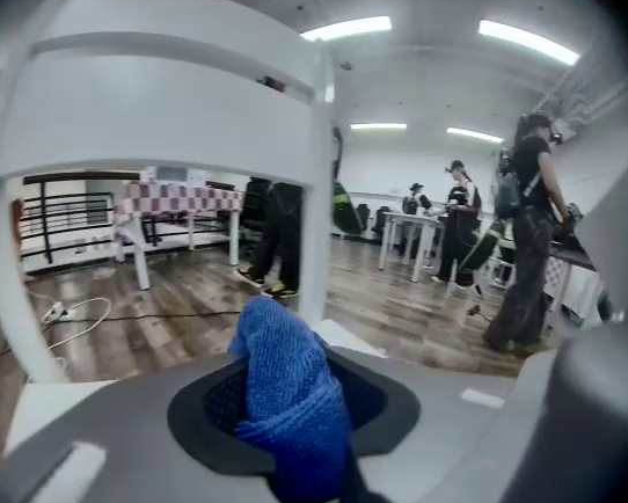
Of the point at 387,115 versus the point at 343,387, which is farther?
the point at 387,115

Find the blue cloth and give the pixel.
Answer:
(285, 405)

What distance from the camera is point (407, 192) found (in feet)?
15.52

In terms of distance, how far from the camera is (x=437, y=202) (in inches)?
170.61

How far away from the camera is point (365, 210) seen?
542.8cm

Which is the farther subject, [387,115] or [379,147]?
[379,147]

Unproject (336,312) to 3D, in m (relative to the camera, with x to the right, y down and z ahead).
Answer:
(0.155, 0.400, 1.117)

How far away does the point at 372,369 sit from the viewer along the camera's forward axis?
0.240 feet

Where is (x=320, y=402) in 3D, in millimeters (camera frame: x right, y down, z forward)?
(5, 73, 68)

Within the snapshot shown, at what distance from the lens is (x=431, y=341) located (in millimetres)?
896

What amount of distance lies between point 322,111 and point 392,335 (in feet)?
3.59

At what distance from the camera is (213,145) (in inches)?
4.54

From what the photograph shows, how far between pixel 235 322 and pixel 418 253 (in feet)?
6.79

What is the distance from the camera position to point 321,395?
0.07m

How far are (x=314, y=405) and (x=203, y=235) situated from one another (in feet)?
10.55

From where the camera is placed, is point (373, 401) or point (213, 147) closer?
point (373, 401)

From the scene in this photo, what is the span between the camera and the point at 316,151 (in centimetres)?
19.4

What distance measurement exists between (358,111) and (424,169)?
234.9cm
